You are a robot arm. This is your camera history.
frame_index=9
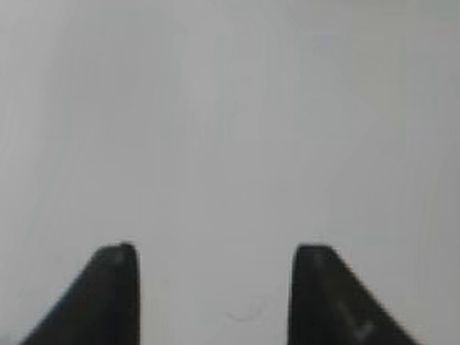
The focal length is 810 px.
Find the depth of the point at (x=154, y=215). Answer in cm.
about 33.9 cm

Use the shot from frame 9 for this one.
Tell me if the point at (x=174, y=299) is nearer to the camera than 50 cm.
yes

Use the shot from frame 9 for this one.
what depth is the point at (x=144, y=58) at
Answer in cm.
about 38.9 cm

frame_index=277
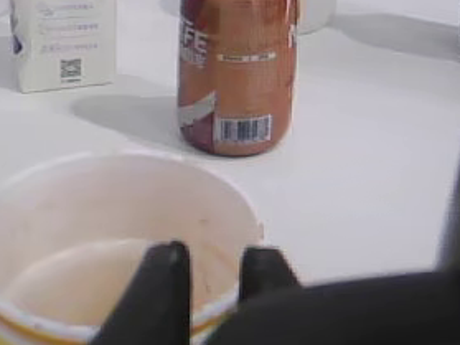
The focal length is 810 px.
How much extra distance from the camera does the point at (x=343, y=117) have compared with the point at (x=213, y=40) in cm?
about 7.1 cm

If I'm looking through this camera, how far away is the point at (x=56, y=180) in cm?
about 22.1 cm

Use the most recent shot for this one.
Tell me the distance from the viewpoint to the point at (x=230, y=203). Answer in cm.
about 21.3 cm

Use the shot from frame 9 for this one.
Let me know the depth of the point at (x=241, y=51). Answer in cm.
about 39.9 cm

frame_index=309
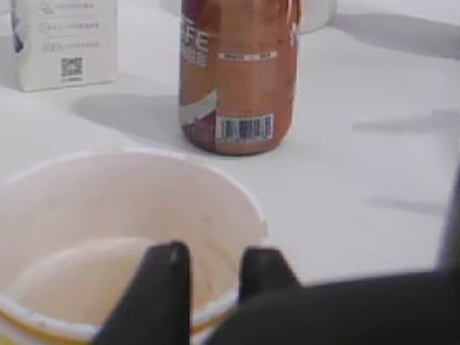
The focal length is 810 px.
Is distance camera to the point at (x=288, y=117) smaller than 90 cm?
yes

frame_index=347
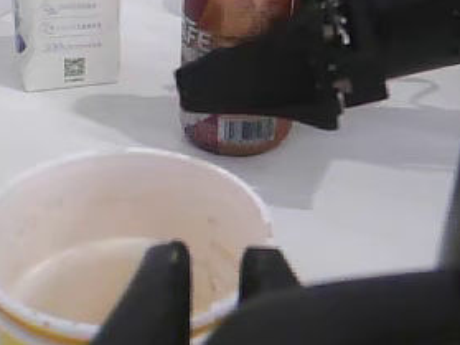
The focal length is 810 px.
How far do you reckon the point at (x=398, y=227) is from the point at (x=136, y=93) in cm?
about 17.0 cm

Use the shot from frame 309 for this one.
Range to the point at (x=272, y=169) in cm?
about 38.6 cm

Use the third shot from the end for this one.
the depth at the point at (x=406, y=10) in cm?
about 58.9 cm

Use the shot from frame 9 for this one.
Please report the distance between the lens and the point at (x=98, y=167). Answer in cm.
about 34.9 cm

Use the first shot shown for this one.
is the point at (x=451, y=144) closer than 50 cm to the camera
yes

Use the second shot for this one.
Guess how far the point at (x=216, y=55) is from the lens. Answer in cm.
about 36.7 cm

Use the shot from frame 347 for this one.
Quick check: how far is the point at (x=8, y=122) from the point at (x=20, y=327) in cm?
about 25.6 cm

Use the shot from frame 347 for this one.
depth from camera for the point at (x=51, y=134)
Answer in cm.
about 40.3 cm

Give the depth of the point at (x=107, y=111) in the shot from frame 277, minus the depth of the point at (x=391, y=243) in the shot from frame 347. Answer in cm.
9.0 cm

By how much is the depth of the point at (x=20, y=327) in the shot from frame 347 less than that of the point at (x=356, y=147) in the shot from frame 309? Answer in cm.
23.5 cm

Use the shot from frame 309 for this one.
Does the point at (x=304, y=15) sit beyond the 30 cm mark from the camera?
yes

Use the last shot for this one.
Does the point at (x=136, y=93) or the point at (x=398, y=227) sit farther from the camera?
the point at (x=136, y=93)

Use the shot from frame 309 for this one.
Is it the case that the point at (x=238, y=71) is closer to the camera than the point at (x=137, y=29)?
yes

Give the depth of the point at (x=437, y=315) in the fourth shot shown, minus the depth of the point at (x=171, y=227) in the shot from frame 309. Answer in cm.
-15.4 cm

